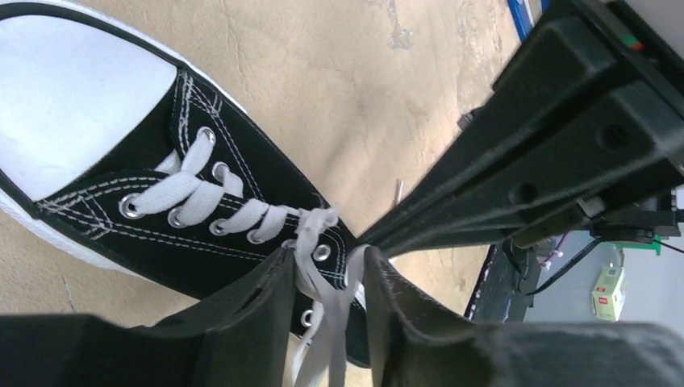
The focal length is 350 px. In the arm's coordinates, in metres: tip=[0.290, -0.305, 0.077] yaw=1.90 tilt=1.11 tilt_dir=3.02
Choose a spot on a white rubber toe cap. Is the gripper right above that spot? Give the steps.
White rubber toe cap: pixel (73, 97)
Where the gripper would land: (258, 249)
Error right in the image ≈ -0.090 m
Error up in the image ≈ 0.053 m
Image right, in the arm's axes = (cos(yaw), sin(yaw)) = (cos(1.90), sin(1.90)) = (-0.323, 0.946)
Image up, in the arm's axes = (-sin(yaw), cos(yaw)) = (-0.946, -0.323)
Move = error right · image right + error up · image up = -0.090 · (-0.323, 0.946) + 0.053 · (-0.946, -0.323) = (-0.021, -0.102) m
Goal = tip + move = (0.290, -0.305) + (-0.021, -0.102) = (0.269, -0.407) m
Distance to move = √((-0.021)² + (-0.102)²) = 0.104 m
Lined up (within 0.02 m)? 0.104 ≥ 0.02, so no
